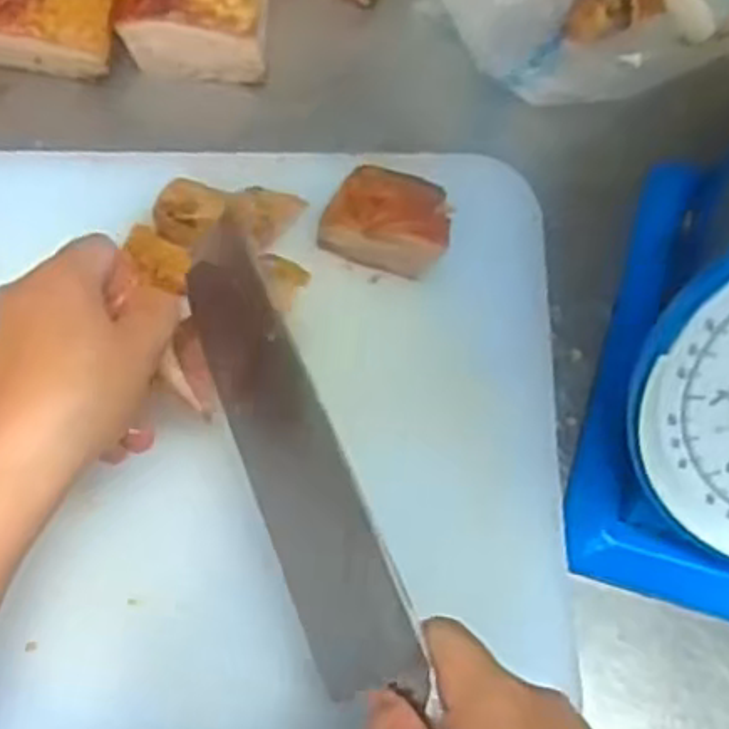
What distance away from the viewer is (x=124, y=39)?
62.4cm

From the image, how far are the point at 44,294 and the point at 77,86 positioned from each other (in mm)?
308

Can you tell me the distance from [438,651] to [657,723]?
0.20 metres

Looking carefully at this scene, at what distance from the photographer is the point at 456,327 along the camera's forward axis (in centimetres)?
57.3

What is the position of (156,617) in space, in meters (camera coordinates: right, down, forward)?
(-0.103, 0.126, 0.478)

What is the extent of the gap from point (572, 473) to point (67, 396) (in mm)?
310

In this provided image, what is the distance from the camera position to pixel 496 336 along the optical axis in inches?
22.34

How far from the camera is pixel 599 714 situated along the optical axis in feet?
1.69

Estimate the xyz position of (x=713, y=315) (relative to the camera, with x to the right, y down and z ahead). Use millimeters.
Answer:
(146, -17, 477)

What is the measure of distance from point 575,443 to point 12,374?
1.095 ft

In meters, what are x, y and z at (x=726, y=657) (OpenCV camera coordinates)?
(0.184, 0.155, 0.541)

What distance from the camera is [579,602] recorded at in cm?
53.5

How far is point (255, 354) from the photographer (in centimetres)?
45.1

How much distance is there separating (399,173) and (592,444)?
0.18 m

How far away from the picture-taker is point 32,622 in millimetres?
461

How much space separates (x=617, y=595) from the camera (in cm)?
54.0

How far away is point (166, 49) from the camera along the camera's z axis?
624 mm

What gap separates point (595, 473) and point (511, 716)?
24.0 centimetres
